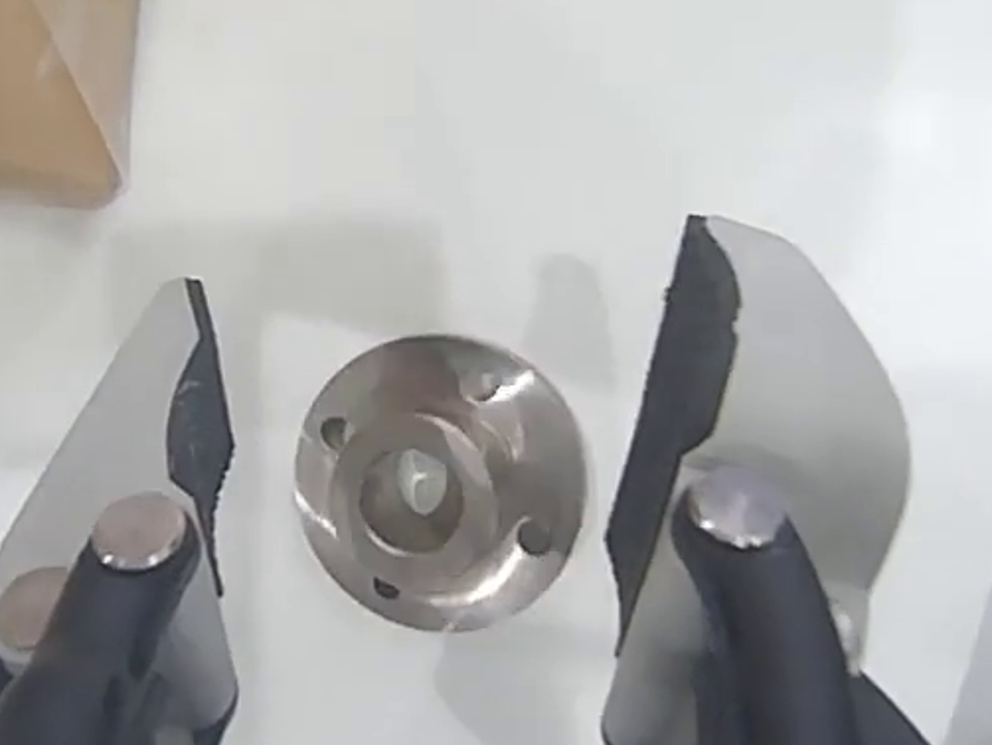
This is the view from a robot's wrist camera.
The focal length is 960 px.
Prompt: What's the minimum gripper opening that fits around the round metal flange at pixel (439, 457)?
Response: 2.3 inches

